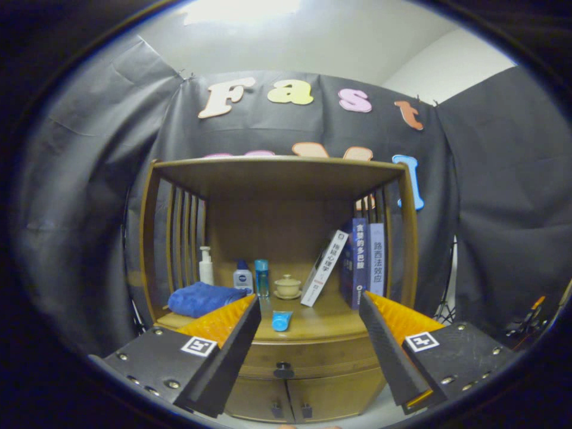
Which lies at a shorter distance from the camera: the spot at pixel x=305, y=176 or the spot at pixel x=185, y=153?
The spot at pixel x=305, y=176
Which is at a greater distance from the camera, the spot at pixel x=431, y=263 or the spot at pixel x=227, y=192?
The spot at pixel x=431, y=263
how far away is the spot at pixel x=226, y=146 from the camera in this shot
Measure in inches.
30.0 inches
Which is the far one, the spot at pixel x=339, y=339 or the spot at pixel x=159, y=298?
The spot at pixel x=159, y=298
